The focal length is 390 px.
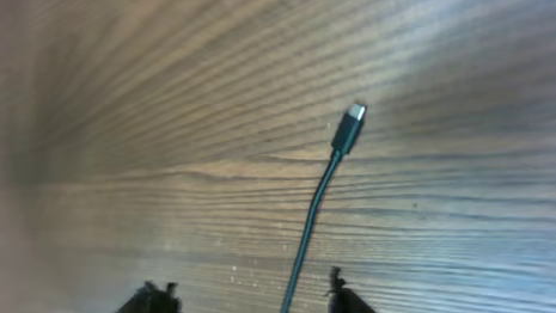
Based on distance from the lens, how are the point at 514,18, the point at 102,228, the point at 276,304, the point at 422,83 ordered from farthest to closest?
1. the point at 102,228
2. the point at 276,304
3. the point at 422,83
4. the point at 514,18

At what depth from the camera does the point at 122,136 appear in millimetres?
315

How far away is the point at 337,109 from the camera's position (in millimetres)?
220

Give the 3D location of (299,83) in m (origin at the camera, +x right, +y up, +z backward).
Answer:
(0.012, 0.042, -0.226)

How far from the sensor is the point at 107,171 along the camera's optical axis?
33.9 cm

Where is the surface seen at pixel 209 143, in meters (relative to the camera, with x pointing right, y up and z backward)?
(-0.048, 0.009, -0.272)

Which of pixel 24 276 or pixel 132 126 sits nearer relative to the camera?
pixel 132 126

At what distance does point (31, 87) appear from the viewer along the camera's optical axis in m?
0.360

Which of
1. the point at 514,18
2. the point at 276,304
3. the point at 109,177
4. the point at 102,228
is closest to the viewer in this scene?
the point at 514,18

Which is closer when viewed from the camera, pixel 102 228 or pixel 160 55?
pixel 160 55

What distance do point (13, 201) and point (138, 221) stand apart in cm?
22.2

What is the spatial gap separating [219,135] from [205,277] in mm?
126

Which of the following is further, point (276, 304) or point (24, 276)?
point (24, 276)

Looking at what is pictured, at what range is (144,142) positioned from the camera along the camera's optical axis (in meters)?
0.304

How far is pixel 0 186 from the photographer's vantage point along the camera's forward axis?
45.3cm

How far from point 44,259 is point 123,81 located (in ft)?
0.954

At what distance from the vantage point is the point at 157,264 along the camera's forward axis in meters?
0.341

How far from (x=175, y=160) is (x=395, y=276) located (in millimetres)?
174

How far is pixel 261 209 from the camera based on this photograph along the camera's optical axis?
0.266 metres

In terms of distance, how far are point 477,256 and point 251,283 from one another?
0.513ft

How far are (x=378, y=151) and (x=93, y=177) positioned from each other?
0.265 meters

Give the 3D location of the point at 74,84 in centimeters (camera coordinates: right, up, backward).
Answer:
(-17.6, 6.3, -32.6)

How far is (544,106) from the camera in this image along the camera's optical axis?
0.175m
